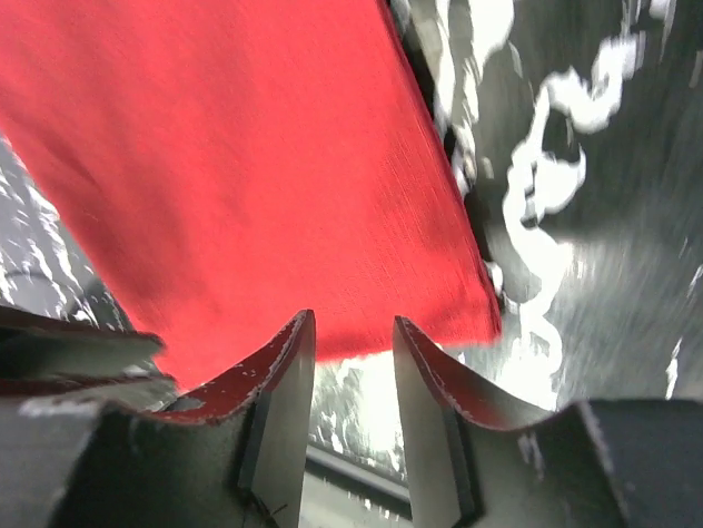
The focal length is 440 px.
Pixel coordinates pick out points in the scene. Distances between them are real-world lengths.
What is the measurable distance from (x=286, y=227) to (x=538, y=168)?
11.7 cm

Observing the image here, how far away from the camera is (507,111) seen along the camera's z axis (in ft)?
0.483

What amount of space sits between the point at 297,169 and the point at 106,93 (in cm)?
11.9

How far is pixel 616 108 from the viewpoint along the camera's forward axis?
0.133 metres

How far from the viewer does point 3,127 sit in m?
0.282

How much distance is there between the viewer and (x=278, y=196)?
0.209 meters

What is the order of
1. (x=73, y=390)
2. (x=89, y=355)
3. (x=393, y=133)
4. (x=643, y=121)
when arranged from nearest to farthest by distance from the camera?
(x=643, y=121)
(x=393, y=133)
(x=73, y=390)
(x=89, y=355)

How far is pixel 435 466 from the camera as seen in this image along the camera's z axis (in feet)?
0.225

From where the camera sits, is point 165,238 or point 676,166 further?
point 165,238

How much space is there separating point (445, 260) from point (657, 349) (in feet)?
0.281

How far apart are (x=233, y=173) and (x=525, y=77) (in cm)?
13.7

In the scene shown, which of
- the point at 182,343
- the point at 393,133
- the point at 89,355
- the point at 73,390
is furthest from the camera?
the point at 182,343

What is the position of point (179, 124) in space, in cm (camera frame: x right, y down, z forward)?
(-8.5, -6.9, 21.5)

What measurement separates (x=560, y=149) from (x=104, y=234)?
0.267m

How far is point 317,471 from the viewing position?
31.8cm

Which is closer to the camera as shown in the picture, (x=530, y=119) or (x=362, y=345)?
(x=530, y=119)

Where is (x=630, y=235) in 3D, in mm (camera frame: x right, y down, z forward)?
(96, -10, 148)

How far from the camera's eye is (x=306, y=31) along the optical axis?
0.166 m

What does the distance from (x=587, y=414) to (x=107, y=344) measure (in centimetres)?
24.9

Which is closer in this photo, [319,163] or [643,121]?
[643,121]

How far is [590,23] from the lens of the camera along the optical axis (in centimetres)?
12.6

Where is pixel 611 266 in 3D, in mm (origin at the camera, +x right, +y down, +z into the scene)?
(94, 1, 155)

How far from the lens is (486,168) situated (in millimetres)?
159
